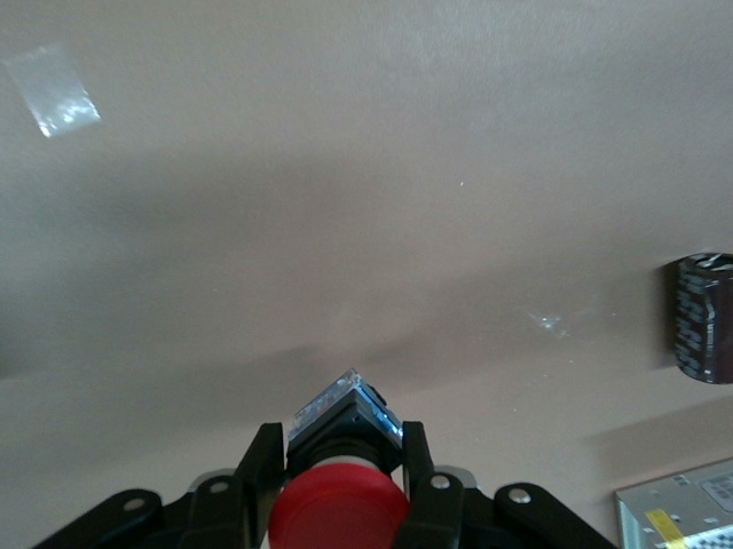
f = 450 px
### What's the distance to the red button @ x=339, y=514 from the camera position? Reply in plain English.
About 4.6 inches.

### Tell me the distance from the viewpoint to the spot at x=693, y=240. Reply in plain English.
About 8.7 inches.

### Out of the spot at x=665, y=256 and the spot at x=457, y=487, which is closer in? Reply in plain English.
Closer: the spot at x=457, y=487

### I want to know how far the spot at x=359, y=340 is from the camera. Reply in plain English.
Approximately 8.8 inches.

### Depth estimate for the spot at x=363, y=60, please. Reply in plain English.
Looks like 7.1 inches.

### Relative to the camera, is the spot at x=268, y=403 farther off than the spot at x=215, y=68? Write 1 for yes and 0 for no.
1

